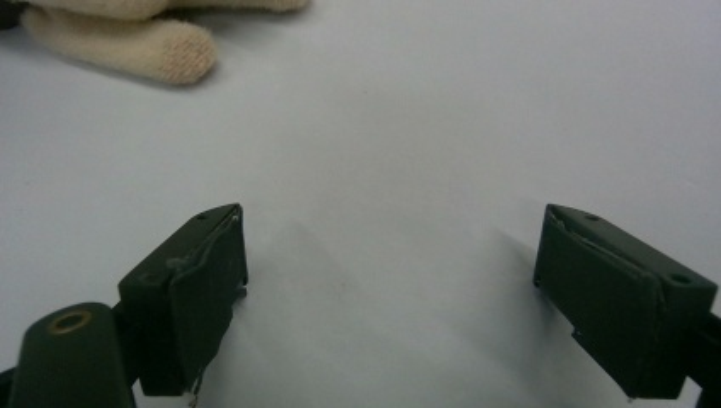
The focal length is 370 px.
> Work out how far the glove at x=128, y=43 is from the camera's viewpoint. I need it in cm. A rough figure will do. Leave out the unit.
14
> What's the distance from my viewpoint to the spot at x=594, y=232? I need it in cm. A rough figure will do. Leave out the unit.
7
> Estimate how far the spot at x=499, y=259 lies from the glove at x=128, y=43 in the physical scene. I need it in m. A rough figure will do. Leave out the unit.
0.15
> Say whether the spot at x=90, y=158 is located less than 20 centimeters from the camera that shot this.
yep
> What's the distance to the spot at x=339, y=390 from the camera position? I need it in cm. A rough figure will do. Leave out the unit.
9
